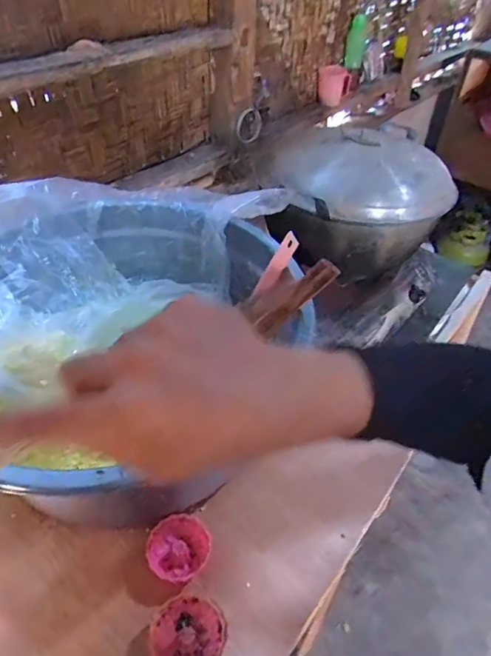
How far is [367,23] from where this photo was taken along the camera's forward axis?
66.55 inches

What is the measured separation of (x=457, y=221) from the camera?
2257 mm

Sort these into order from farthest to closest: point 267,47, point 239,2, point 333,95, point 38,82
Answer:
point 333,95 → point 267,47 → point 239,2 → point 38,82

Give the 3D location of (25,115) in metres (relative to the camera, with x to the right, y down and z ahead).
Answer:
(-0.434, -0.418, 0.926)

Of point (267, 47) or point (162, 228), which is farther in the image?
point (267, 47)

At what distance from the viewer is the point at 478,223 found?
7.375ft

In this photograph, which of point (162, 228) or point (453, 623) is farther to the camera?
point (453, 623)

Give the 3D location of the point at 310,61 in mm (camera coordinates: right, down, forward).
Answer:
(206, -848, 1495)

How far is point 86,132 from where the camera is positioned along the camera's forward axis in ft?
3.46

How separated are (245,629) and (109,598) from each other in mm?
130

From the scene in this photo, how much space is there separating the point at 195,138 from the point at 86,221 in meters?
0.79

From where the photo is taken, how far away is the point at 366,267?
1.01m

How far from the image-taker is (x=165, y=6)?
41.05 inches

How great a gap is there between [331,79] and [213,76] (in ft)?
1.76

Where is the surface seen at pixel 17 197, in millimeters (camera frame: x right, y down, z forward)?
(-275, -158, 566)

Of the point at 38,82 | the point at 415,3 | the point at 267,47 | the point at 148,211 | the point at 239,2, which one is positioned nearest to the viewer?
the point at 148,211

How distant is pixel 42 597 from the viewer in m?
0.44

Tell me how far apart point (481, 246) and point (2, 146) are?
2.18m

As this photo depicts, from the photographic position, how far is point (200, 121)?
1.27m

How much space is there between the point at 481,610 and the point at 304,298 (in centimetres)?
120.4

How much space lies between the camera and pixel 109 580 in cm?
45.4

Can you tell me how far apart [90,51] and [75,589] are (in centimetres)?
89.6

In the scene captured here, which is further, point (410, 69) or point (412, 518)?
point (410, 69)
